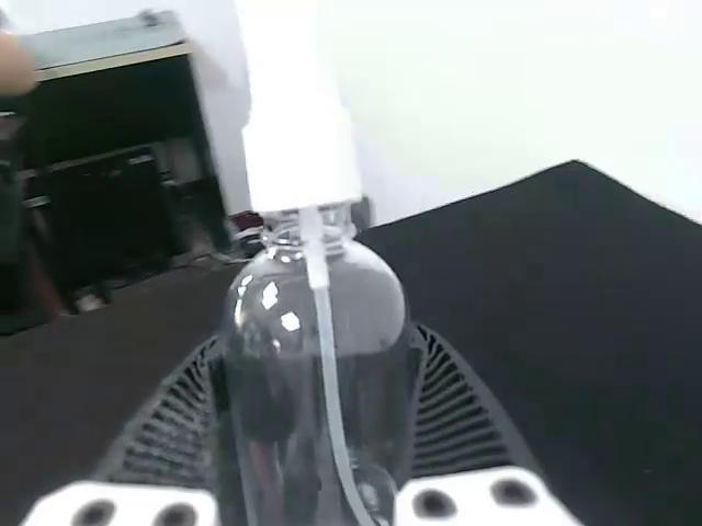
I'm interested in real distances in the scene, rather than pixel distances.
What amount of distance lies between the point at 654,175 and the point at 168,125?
139.9 centimetres

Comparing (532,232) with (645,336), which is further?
(532,232)

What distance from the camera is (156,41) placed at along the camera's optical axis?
1.392 m

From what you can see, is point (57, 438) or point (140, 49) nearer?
point (57, 438)

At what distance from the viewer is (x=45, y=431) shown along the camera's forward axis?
30.5 centimetres

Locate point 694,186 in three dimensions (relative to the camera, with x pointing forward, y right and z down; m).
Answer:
(0.415, 0.292, -0.060)

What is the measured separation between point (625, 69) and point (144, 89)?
1.340 meters

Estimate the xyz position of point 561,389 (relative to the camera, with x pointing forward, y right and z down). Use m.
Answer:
(0.291, 0.126, 0.076)

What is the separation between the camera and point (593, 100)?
1.561 feet

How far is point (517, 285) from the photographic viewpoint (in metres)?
0.363

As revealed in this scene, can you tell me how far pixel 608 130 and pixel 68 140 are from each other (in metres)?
1.440

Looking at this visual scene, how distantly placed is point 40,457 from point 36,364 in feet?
0.270

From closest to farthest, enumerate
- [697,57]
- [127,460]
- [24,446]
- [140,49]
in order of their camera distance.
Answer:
1. [127,460]
2. [24,446]
3. [697,57]
4. [140,49]

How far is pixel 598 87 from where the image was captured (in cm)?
46.8

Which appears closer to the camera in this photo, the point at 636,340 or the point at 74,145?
the point at 636,340

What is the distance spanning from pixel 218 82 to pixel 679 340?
4.658ft

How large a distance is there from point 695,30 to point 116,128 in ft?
4.796

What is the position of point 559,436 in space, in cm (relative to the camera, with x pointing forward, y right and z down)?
(26.9, 11.6, 9.6)

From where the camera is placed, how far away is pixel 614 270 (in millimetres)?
363

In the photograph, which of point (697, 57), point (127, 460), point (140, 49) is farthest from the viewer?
point (140, 49)

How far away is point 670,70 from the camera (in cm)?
40.9

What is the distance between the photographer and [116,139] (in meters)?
1.495

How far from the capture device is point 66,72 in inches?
53.07
